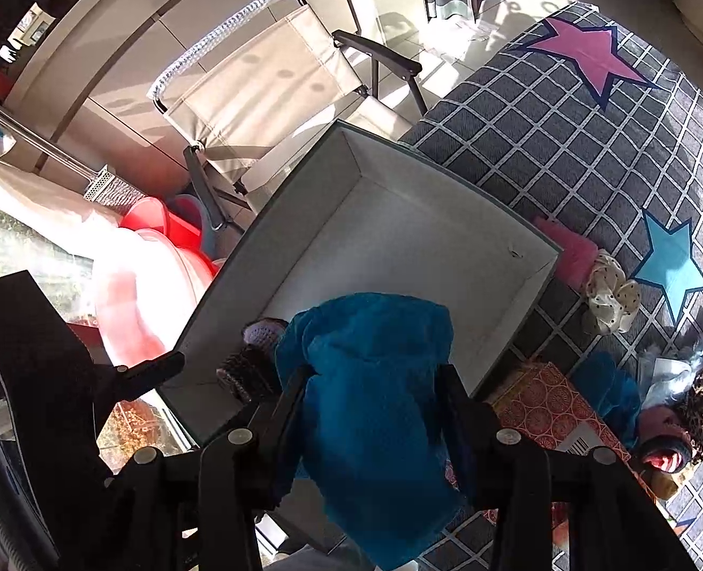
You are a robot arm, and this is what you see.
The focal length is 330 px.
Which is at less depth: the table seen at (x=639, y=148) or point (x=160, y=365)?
Point (x=160, y=365).
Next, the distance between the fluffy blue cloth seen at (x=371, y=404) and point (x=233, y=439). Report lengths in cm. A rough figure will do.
4cm.
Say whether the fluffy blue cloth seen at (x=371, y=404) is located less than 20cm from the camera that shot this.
Yep.
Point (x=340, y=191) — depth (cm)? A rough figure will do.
32cm.
